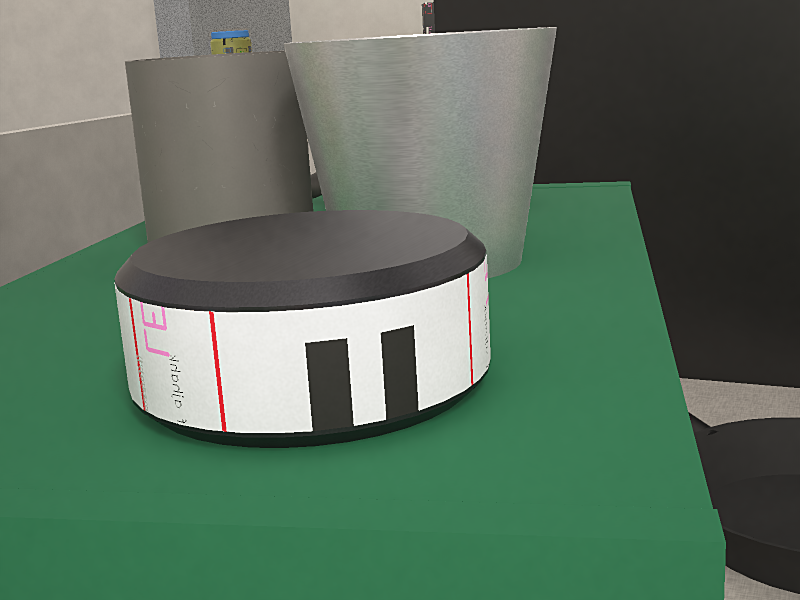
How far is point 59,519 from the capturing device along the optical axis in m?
0.177

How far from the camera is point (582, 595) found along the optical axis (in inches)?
6.43

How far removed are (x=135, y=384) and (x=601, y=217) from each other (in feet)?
0.828

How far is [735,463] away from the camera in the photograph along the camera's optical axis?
848mm

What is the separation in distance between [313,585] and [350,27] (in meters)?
3.731

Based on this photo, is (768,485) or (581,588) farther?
(768,485)

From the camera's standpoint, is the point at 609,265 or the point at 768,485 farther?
the point at 768,485

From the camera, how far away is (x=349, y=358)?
0.642ft

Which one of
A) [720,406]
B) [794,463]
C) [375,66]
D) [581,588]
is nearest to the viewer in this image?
[581,588]

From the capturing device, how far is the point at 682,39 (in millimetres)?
1008

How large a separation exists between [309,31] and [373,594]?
3.738 metres

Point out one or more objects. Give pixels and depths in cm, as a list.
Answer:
- can [305,326]: 19.2 cm

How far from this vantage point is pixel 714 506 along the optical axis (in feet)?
2.634

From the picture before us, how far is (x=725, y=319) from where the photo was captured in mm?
1064

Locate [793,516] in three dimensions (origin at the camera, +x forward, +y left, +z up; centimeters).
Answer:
(78.0, -30.7, -16.9)

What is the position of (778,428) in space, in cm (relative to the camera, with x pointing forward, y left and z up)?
(86.1, -32.6, -11.1)

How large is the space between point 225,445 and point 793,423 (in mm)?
757

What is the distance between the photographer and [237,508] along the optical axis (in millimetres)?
177
